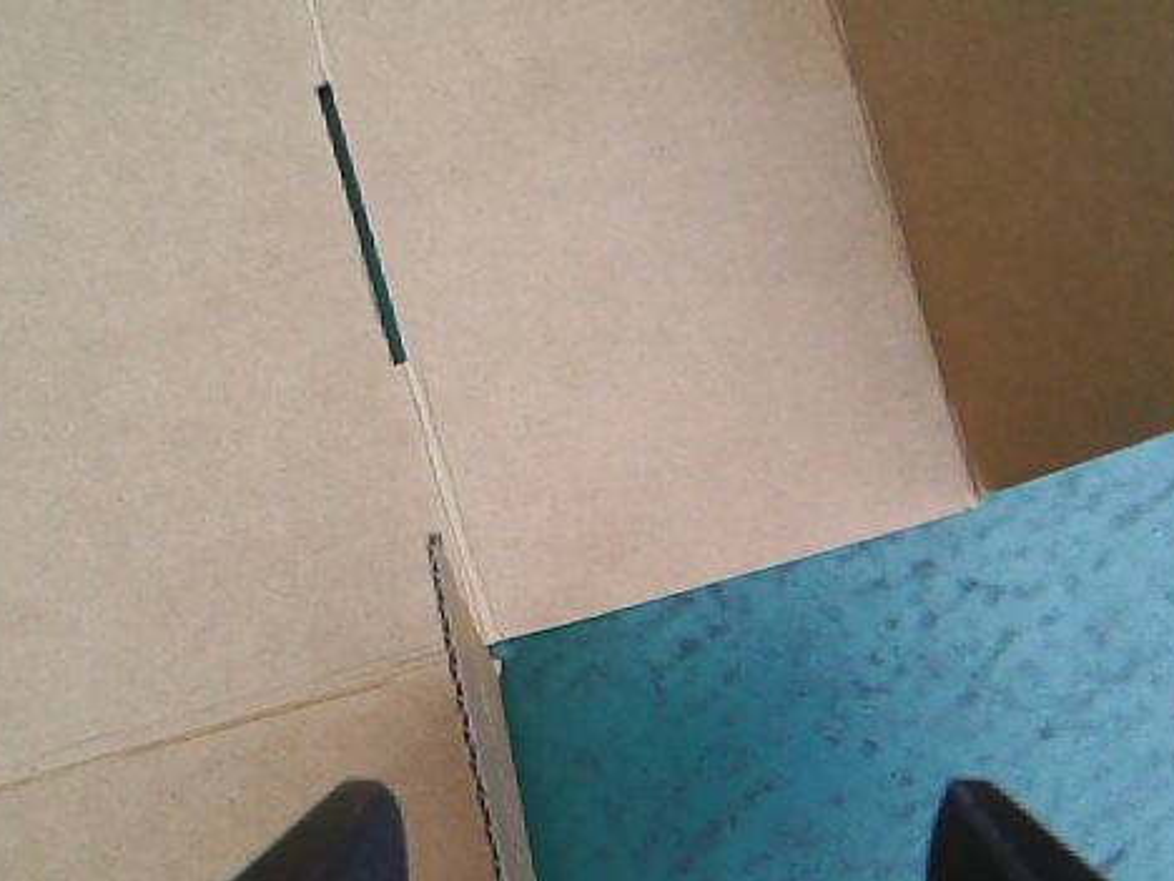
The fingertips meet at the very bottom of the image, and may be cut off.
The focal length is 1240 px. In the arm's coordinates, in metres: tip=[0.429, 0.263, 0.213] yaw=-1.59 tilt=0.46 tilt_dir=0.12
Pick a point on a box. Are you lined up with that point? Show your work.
Box: pixel (756, 282)
Where the gripper would land: (690, 762)
Gap right in the image ≈ 0.012 m
Gap up in the image ≈ 0.094 m
Image right, in the arm's axes = (cos(yaw), sin(yaw)) = (cos(-1.59), sin(-1.59)) = (-0.019, -1.000)
Image up, in the arm's axes = (-sin(yaw), cos(yaw)) = (1.000, -0.019)
Move = gap right * image right + gap up * image up = 0.012 * (-0.019, -1.000) + 0.094 * (1.000, -0.019) = (0.094, -0.014) m
New position = tip + move = (0.429, 0.263) + (0.094, -0.014) = (0.523, 0.249) m
Distance to move = sqrt(0.094^2 + (-0.014)^2) = 0.095 m
Lined up (within 0.02 m)? 0.095 >= 0.02, so no
